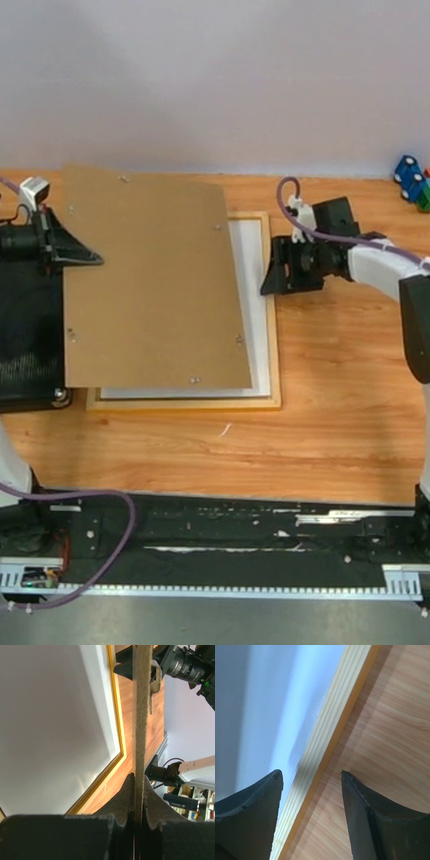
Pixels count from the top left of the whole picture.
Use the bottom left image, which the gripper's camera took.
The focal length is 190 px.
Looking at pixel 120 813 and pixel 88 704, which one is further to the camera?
pixel 88 704

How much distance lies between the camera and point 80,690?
0.355m

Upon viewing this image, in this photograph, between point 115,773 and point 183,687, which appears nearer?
point 115,773

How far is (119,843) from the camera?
44 mm

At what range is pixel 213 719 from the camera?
0.856m

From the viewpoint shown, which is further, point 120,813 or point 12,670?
point 12,670

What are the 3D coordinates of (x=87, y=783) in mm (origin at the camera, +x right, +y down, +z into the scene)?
(-40, 64, 413)

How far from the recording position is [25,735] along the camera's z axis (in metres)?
0.278

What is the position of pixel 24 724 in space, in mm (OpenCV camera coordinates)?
(-107, -37, 274)

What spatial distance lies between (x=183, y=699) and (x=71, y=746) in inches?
27.81

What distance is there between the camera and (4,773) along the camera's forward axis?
0.260 metres

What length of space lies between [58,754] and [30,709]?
3.36 inches

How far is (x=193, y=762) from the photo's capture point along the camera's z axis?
2.160 feet

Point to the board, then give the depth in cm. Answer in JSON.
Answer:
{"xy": [141, 713], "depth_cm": 6.8}

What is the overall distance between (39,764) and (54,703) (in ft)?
0.311

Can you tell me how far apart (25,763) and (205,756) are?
3.074ft

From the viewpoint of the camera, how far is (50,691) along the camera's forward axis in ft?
0.986

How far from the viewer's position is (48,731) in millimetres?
310
